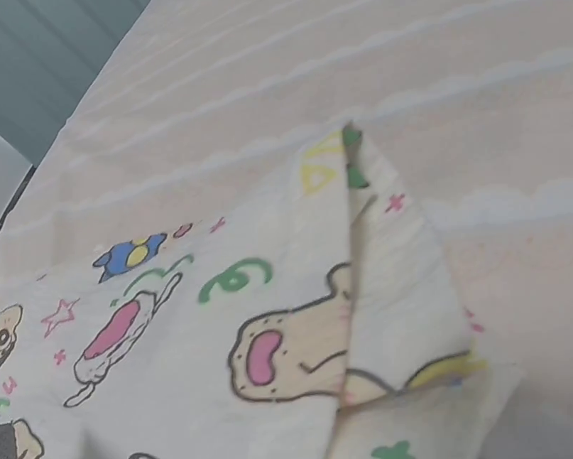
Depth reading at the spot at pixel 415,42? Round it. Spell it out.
Twenty-two centimetres
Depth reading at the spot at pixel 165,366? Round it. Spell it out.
Eleven centimetres
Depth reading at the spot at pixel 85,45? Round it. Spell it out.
One hundred thirty-seven centimetres
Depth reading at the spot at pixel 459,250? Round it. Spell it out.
Thirteen centimetres
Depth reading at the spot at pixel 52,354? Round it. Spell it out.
Fifteen centimetres
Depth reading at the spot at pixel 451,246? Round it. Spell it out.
Thirteen centimetres
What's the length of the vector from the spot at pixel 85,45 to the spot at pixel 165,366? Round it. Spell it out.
One hundred seventy-three centimetres
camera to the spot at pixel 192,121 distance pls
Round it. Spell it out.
Twenty-nine centimetres
